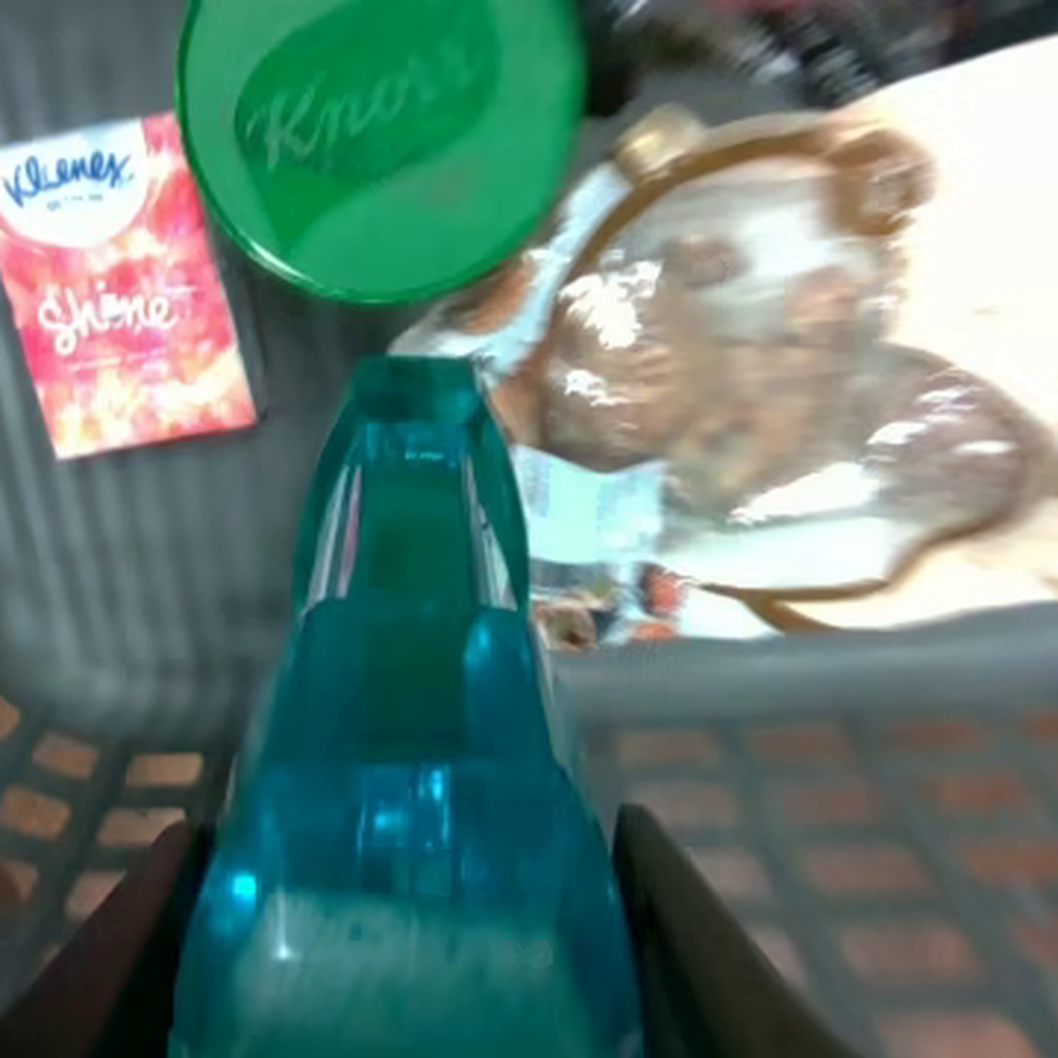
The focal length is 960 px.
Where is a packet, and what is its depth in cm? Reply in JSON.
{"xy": [86, 195], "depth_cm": 20.8}
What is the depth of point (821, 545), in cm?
24.3
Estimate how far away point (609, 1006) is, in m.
0.070
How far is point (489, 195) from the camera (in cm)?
15.5
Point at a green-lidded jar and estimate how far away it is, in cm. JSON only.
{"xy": [380, 113], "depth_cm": 15.1}
